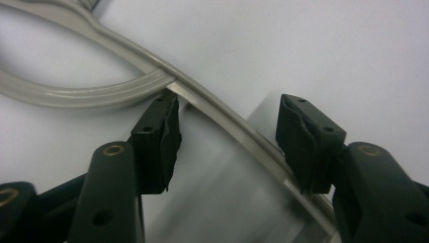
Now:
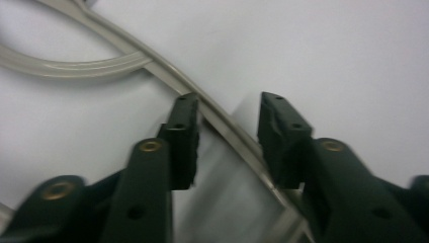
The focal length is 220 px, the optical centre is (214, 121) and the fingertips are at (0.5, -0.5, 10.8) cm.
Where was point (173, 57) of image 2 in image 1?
[190, 70]
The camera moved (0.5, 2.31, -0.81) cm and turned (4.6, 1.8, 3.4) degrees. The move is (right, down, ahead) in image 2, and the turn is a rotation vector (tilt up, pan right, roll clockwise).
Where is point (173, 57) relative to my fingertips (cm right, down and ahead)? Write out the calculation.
In image 1: (190, 70)
Lens distortion: small
Corrected for the turn = (190, 70) rotated by (-4.6, -1.8, -3.4) degrees = (181, 90)
Disparity in y = 90 - 57 = 33 px
Pixels from centre = 90 - 121 = -31 px
Depth = (focal length · move down - pixels from centre · move ahead) / disparity = (220 · 2.31 - (-31) · (-0.81)) / 33 = (508.2 - 25.11) / 33 = 483.09 / 33 = 14.6 cm
Right of the camera = (x - centre x) · depth / focal length = (173 - 214) · 14.6 / 220 = -2.7 cm
Down from the camera = (y - centre y) · depth / focal length = (57 - 121) · 14.6 / 220 = -4.2 cm
From the fingertips = (right, down, depth) - fingertips = (-2.7, -4.2, 14.6) - (0.5, -0.5, 10.8) = (-3.2, -3.7, 3.8) cm
If I closed now, would that point be between the fingertips? no
